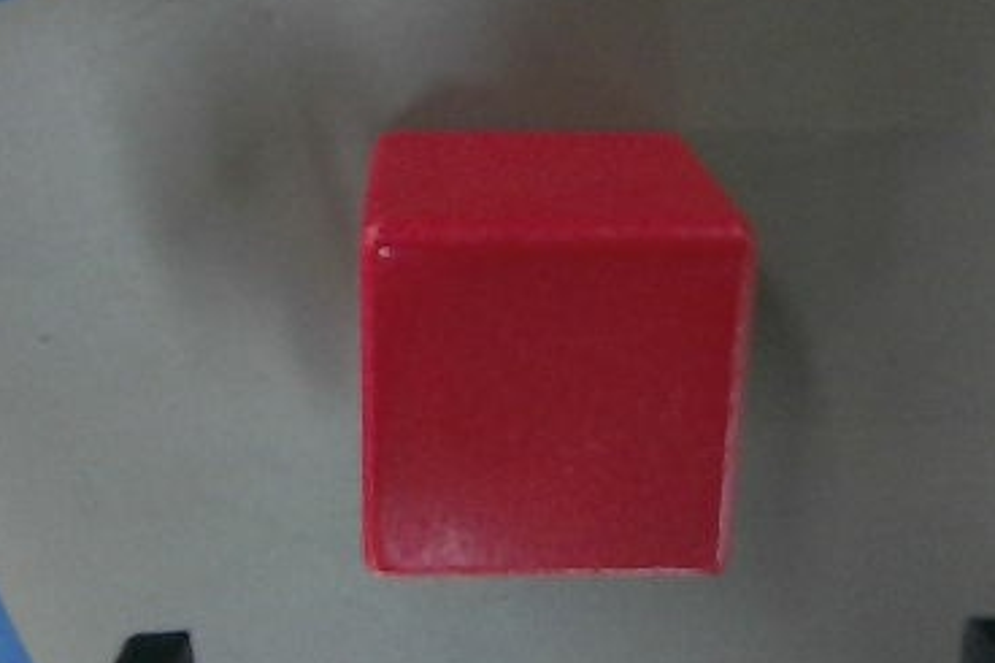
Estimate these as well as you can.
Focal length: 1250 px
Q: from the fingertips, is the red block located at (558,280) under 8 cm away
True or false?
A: True
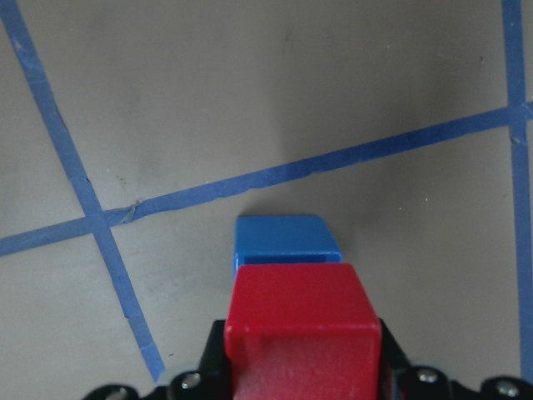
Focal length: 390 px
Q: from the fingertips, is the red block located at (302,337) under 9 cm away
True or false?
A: True
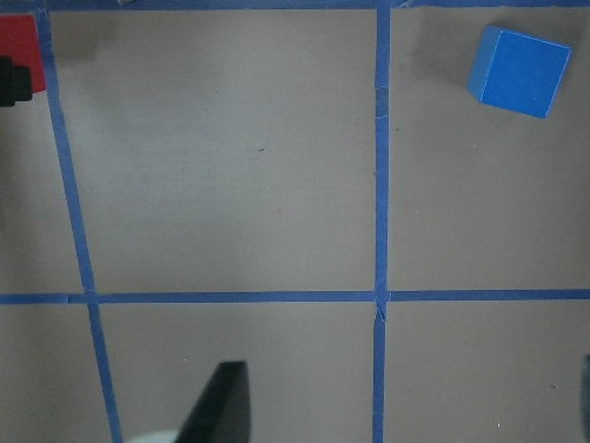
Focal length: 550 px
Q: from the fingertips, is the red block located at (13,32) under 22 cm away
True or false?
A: False
